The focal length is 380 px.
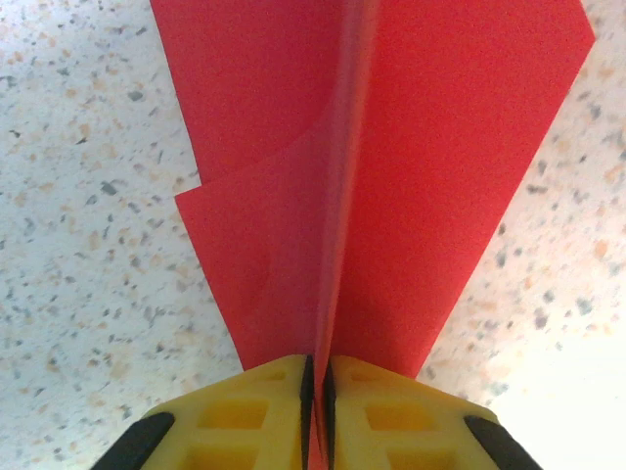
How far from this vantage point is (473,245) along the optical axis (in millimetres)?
89

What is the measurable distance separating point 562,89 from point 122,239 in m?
0.116

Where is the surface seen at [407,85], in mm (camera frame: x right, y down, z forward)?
(22, -35, 89)

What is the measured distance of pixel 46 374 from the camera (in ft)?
0.349

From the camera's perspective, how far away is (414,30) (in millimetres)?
88

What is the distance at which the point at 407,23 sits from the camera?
0.291 ft

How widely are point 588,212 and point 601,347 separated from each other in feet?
0.101

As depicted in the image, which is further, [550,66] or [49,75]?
[49,75]

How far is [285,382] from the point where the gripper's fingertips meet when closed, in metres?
0.021

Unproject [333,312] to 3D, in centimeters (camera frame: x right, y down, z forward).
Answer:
(0.5, 1.9, 9.3)

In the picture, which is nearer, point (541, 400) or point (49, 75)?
point (541, 400)

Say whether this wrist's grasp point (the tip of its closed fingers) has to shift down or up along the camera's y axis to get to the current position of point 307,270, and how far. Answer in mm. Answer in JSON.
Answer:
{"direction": "up", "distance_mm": 25}

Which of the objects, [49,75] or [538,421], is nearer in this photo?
[538,421]

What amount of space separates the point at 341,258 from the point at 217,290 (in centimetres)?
3.3

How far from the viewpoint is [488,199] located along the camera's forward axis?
0.088 meters

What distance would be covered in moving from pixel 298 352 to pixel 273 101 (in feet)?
0.207

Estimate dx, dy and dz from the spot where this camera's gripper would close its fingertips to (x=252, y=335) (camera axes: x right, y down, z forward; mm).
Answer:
(-17, -9, 4)

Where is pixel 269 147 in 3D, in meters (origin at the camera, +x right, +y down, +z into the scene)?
(-0.011, -0.022, 0.096)

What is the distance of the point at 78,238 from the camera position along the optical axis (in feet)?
0.347

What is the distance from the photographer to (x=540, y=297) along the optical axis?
3.46 inches

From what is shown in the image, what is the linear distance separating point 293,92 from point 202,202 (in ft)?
0.119

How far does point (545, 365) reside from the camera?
88mm

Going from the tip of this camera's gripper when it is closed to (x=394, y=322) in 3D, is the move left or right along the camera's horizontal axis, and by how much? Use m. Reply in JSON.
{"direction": "right", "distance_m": 0.018}

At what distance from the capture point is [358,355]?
92 mm

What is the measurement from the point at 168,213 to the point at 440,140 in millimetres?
72
